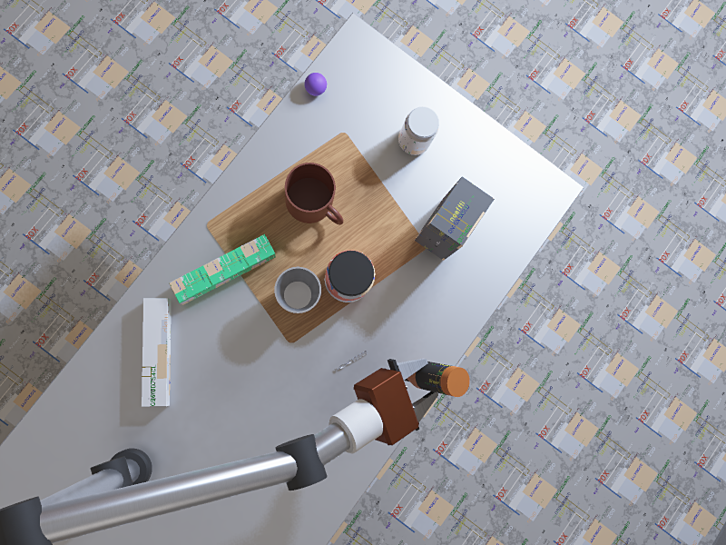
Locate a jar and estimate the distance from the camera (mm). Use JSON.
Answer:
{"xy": [349, 276], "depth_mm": 1352}

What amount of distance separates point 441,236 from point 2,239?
157.0 centimetres

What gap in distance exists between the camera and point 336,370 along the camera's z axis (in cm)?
142.5

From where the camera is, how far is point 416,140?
1403mm

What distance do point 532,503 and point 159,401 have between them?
141.3 centimetres

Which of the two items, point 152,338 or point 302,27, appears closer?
point 152,338

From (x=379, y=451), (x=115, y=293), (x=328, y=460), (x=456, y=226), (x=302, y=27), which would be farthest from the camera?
(x=302, y=27)

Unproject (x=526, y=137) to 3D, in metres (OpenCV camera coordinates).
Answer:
(0.529, -0.435, 2.511)

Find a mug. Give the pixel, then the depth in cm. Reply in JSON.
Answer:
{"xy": [311, 193], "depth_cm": 146.1}

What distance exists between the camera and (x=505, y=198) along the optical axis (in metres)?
1.499

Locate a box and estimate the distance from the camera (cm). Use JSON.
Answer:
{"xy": [156, 352], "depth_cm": 136.9}

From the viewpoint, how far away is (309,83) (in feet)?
4.773

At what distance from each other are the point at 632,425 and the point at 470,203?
4.658 feet

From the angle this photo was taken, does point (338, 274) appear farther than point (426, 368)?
Yes

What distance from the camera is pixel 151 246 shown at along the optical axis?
236.2cm

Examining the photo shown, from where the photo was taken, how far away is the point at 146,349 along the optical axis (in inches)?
53.89

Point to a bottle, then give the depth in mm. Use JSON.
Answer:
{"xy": [441, 379], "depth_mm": 1137}

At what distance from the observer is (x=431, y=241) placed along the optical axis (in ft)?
4.586

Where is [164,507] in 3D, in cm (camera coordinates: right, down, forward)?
(-23.9, 28.2, 93.6)

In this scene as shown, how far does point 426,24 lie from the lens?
99.60 inches

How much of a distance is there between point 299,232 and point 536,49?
57.21 inches
